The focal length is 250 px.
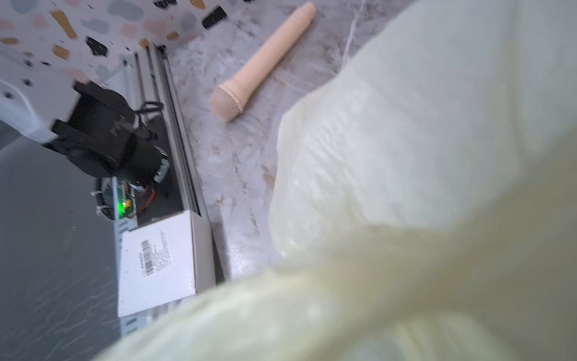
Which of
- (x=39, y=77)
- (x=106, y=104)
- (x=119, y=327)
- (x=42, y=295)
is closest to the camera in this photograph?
(x=39, y=77)

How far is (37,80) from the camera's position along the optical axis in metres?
0.23

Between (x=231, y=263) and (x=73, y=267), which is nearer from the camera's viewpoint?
(x=231, y=263)

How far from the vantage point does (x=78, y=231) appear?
38.4cm

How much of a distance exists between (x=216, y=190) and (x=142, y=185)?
119mm

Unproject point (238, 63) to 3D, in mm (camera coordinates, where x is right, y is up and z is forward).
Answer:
(-91, 195, 433)

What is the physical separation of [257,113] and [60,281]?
383mm

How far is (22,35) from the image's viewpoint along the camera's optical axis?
433mm

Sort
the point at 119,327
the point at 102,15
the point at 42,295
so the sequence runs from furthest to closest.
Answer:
the point at 102,15 > the point at 42,295 > the point at 119,327

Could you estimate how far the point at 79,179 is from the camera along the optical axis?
0.43 m

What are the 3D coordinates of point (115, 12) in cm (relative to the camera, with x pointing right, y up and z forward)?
(-34.0, 30.8, 46.6)

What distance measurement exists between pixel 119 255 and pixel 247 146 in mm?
237

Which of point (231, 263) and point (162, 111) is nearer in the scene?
point (231, 263)

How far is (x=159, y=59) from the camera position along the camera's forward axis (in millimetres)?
511

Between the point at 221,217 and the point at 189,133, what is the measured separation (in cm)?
15.8

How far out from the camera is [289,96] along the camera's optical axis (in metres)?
0.38

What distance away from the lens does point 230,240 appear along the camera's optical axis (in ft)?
1.03

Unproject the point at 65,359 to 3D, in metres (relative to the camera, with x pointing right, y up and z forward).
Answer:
(-0.292, -0.219, 0.310)

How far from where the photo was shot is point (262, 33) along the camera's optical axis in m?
0.45

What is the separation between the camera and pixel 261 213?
316 mm

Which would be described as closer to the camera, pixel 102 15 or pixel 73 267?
pixel 73 267

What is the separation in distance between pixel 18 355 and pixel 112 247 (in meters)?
0.18

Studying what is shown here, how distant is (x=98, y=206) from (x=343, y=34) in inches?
18.47
